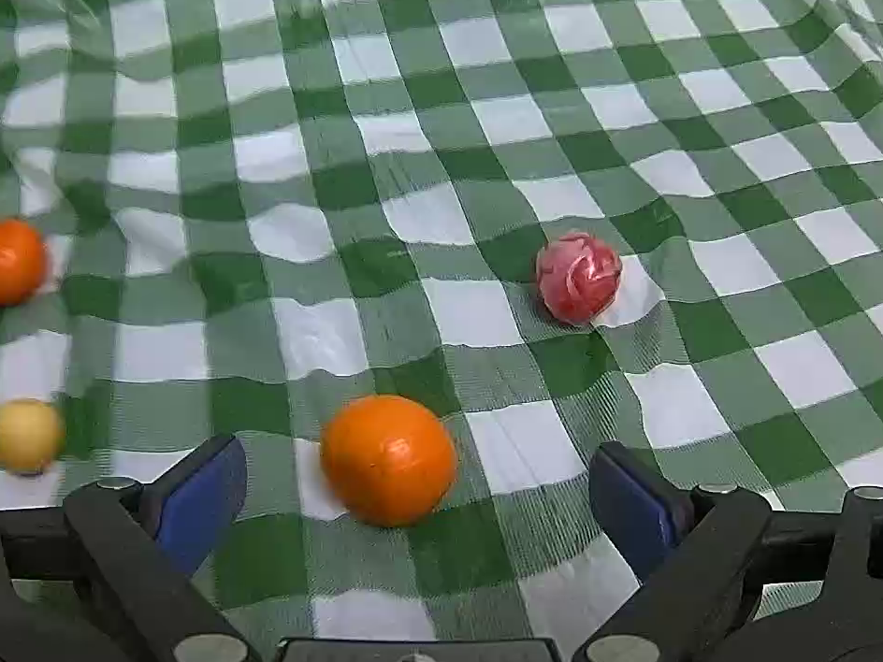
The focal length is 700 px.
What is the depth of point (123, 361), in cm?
22.0
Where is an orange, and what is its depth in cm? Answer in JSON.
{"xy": [388, 460], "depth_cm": 17.1}
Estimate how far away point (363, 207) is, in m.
0.29
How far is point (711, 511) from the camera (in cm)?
8.5
